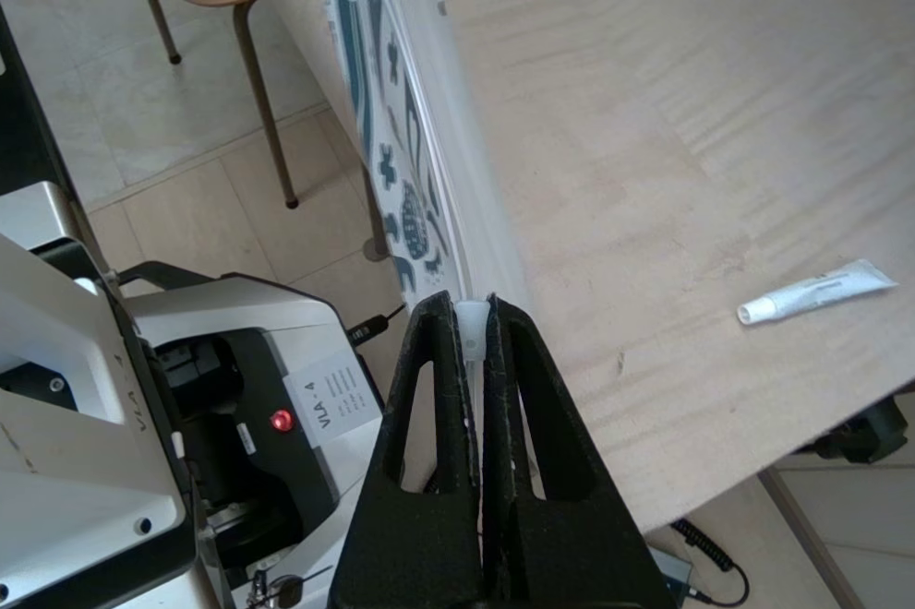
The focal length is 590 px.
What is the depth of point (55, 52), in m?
1.26
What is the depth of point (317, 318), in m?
0.80
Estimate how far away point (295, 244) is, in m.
1.11
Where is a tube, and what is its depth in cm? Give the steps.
Position in the image: (816, 291)
Edge pixels: (737, 313), (881, 272)
Apparent size = sqrt((881 - 737)**2 + (313 - 272)**2) = 150 px
True size ~ 6.8 cm
Depth = focal length * true size / apparent size = 590 * 6.8 / 150 = 26.7 cm
